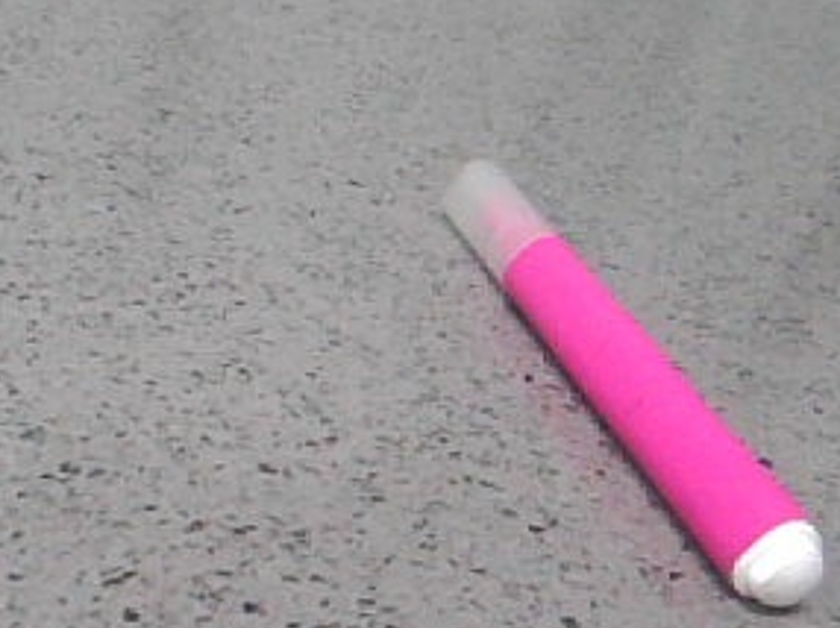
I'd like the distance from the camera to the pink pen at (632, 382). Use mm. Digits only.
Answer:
260
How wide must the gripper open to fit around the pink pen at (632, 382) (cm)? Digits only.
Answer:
1.6
